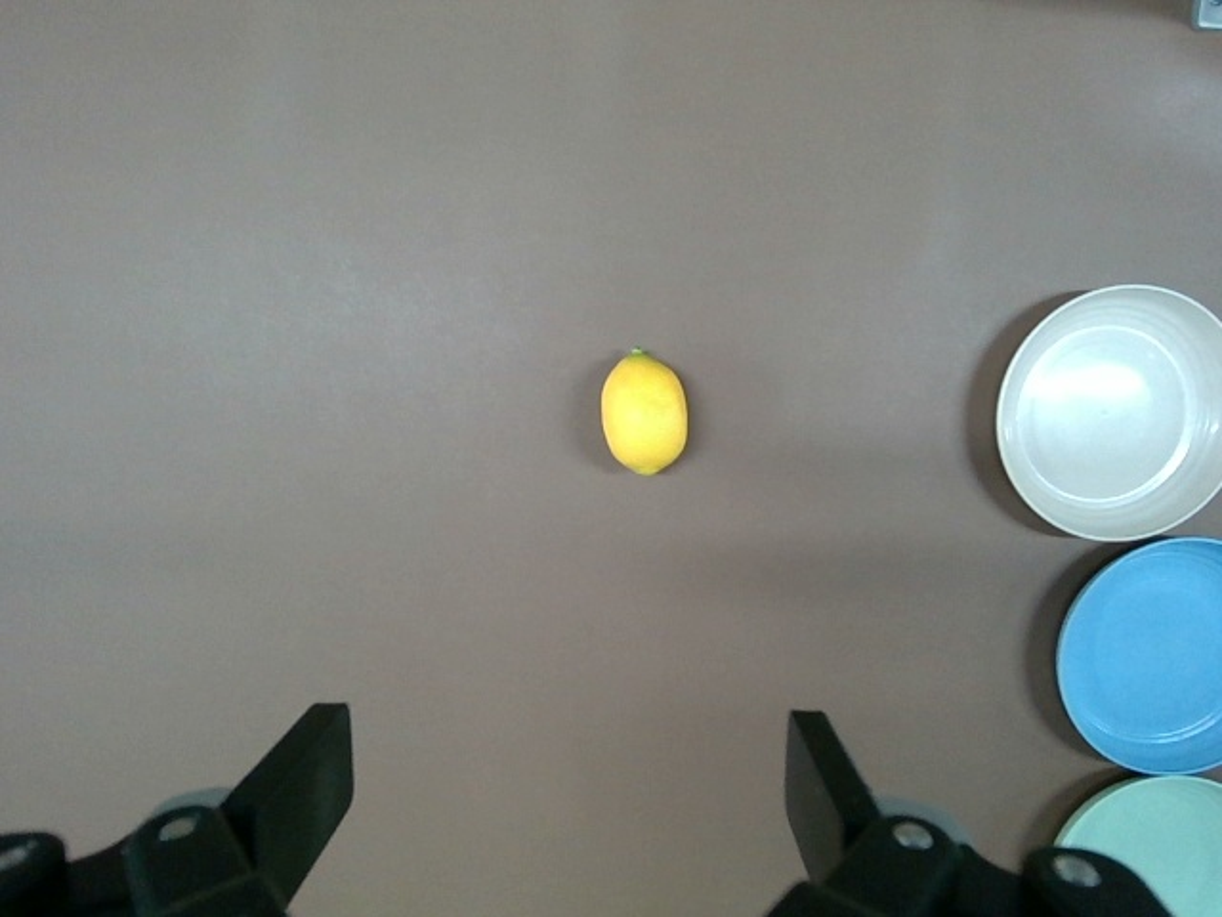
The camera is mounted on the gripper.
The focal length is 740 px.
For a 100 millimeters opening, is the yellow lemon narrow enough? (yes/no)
Yes
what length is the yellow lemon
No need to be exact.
89 millimeters
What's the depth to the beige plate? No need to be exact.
580 millimeters
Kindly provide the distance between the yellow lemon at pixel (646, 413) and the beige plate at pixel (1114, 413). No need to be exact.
377 millimeters
